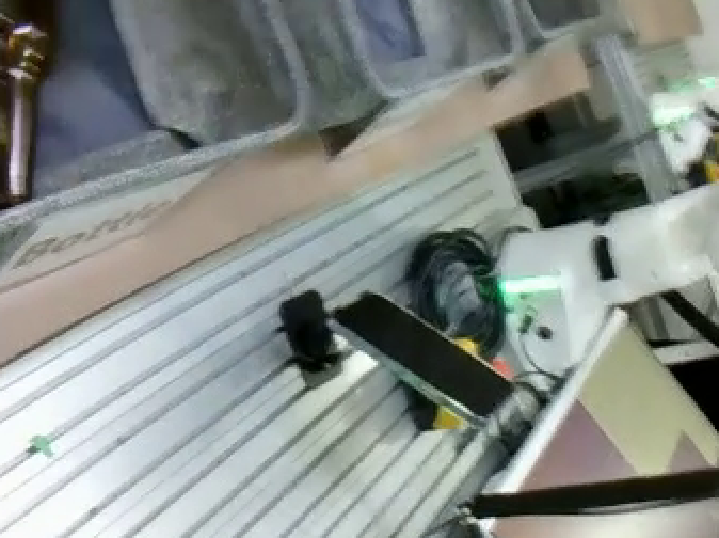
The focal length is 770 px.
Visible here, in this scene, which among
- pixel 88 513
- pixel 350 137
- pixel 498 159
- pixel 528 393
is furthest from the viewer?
pixel 498 159

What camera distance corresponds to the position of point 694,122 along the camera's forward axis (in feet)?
6.114

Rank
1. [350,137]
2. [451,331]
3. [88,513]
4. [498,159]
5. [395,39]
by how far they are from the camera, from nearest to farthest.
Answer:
[88,513] → [350,137] → [395,39] → [451,331] → [498,159]

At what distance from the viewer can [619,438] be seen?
3.318 ft

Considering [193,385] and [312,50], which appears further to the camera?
[193,385]

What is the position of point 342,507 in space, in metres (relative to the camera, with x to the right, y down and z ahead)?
(-0.017, 0.219, 0.691)

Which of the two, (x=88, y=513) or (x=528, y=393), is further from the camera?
(x=528, y=393)

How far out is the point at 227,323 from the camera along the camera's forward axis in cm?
64.5

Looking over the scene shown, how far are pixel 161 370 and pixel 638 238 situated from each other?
1.933 ft

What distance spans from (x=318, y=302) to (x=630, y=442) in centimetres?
55.6

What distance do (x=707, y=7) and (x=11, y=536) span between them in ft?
10.908

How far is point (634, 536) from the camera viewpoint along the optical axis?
0.918m

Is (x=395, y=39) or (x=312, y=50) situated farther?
(x=395, y=39)

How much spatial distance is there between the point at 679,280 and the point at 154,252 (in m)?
0.676

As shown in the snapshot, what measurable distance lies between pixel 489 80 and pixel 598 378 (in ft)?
1.564

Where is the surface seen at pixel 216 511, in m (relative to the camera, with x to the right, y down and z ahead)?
(-0.115, 0.188, 0.582)

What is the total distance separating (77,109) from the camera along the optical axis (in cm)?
39.5

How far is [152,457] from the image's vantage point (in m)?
0.551

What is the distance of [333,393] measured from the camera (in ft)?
2.382

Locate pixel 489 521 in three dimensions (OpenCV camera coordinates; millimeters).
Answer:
(136, 264, 774)

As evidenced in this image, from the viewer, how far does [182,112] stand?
436 millimetres

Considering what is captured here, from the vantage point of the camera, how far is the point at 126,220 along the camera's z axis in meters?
0.369

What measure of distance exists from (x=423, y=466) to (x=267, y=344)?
0.242 metres
